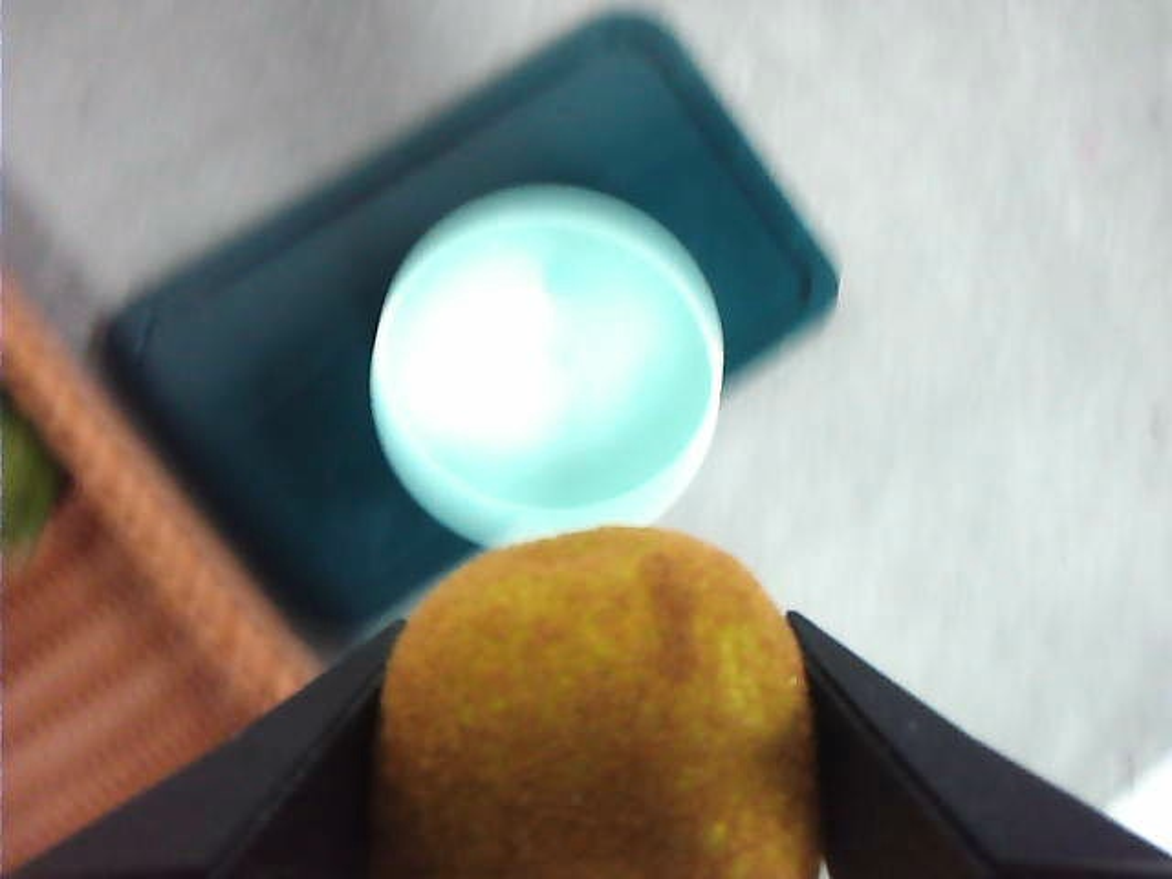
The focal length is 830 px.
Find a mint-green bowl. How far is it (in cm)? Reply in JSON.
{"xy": [546, 365], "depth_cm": 34.4}
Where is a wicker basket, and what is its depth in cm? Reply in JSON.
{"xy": [143, 645], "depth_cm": 31.5}
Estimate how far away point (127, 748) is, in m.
0.314
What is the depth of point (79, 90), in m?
0.330
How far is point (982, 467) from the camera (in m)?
0.367
